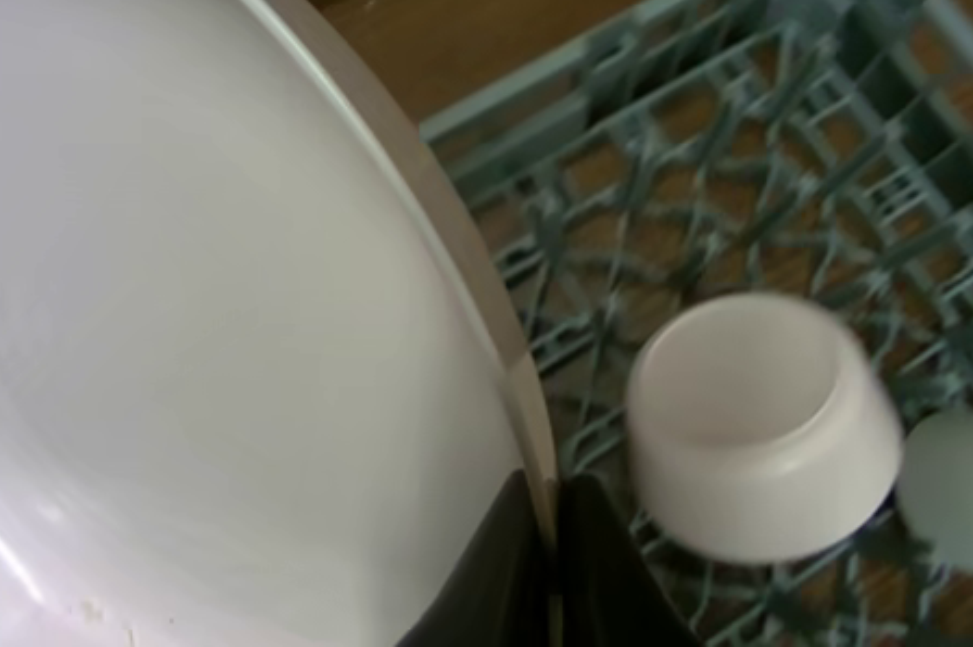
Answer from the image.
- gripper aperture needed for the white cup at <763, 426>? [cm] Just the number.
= 10.8
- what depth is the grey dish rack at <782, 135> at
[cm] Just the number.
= 40.6
